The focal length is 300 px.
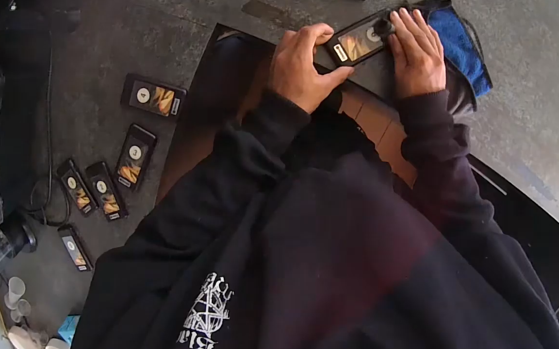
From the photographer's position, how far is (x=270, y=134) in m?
0.340

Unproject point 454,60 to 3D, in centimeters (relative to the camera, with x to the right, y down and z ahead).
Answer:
(22.9, -15.9, 33.1)

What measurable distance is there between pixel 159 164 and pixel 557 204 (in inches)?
29.37

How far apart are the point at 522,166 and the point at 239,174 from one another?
466 millimetres

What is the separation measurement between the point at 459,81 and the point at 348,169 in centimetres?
20.5

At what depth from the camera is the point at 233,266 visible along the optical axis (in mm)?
244

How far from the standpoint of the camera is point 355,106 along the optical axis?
1166 mm

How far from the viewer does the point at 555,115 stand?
349mm

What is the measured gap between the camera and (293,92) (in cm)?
32.2

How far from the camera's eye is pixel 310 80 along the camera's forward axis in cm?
31.9

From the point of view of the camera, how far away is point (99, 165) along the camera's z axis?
0.411 meters

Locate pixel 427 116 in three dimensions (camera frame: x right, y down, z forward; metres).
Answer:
(0.168, -0.069, 0.309)

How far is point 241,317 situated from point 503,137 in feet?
1.496

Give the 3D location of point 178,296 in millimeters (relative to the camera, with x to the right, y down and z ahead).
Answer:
(-83, 95, 216)

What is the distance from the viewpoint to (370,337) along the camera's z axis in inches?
6.29

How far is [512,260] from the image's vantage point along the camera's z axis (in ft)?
0.731
